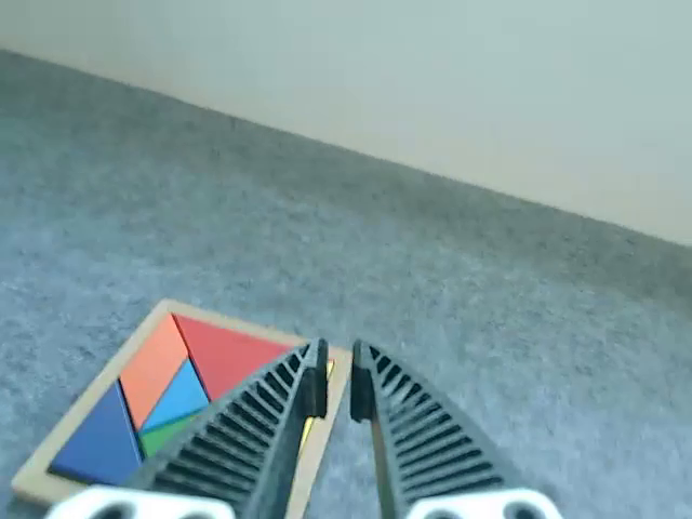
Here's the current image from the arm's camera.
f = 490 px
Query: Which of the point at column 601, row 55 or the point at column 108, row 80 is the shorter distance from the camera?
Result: The point at column 601, row 55, by the look of it.
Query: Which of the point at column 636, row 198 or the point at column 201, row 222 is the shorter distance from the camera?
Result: The point at column 201, row 222, by the look of it.
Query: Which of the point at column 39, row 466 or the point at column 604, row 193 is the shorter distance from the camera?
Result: The point at column 39, row 466, by the look of it.
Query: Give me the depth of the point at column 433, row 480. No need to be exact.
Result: Around 8 cm.
